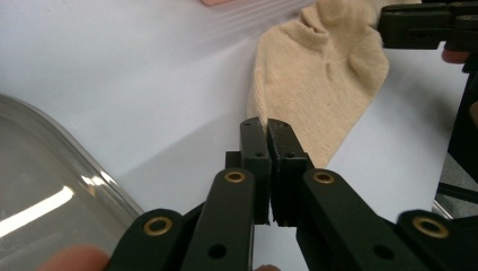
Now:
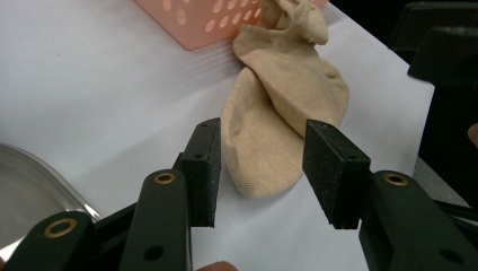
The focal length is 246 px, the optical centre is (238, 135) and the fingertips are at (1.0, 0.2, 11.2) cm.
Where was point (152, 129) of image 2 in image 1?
[170, 89]
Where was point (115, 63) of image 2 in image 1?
[127, 16]
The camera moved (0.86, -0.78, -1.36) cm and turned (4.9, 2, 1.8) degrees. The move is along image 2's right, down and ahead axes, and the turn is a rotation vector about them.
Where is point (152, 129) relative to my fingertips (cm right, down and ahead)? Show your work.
Same point in image 1: (170, 89)
Lens distortion: small
Without the rotation = (170, 89) rotated by (-4.9, -2, -1.8) degrees = (160, 112)
Shift in y = 112 - 129 = -17 px
Pixels from centre = 112 - 135 = -23 px
Depth = (focal length * move down - pixels from centre * move ahead) / shift = (246 * (-0.78) - (-23) * (-1.36)) / (-17) = (-191.88 - 31.28) / (-17) = -223.16 / (-17) = 13.1 cm
Right of the camera = (x - centre x) * depth / focal length = (152 - 238) * 13.1 / 246 = -4.6 cm
Down from the camera = (y - centre y) * depth / focal length = (129 - 135) * 13.1 / 246 = -0.3 cm
Offset = (right, down, depth) - fingertips = (-4.6, -0.3, 13.1) - (1.0, 0.2, 11.2) = (-5.6, -0.5, 1.9) cm
Would closing now pinch that exact spot? no
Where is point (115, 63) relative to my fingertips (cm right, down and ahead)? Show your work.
Same point in image 1: (127, 16)
Lens distortion: small
Without the rotation = (127, 16) rotated by (-4.9, -2, -1.8) degrees = (117, 43)
Shift in y = 43 - 63 = -20 px
Pixels from centre = 43 - 135 = -92 px
Depth = (focal length * move down - pixels from centre * move ahead) / shift = (246 * (-0.78) - (-92) * (-1.36)) / (-20) = (-191.88 - 125.12) / (-20) = -317 / (-20) = 15.8 cm
Right of the camera = (x - centre x) * depth / focal length = (115 - 238) * 15.8 / 246 = -7.9 cm
Down from the camera = (y - centre y) * depth / focal length = (63 - 135) * 15.8 / 246 = -4.6 cm
Offset = (right, down, depth) - fingertips = (-7.9, -4.6, 15.8) - (1.0, 0.2, 11.2) = (-8.9, -4.8, 4.6) cm
Would closing now pinch that exact spot? no
